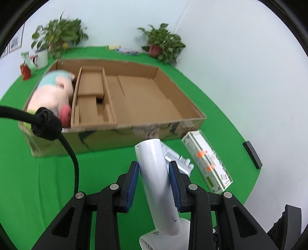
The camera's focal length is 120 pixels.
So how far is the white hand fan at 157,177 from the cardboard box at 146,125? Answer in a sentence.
My estimate is 4.8 inches.
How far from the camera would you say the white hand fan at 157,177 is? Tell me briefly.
About 4.3 inches.
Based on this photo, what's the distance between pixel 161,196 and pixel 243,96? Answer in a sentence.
It's about 28.7 inches.
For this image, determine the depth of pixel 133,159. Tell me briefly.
Maybe 9.4 inches.
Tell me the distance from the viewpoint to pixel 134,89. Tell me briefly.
About 16.3 inches.
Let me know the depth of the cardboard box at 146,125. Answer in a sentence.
It's roughly 8.5 inches from the lens.
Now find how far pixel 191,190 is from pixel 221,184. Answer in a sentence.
It's about 8.3 inches.
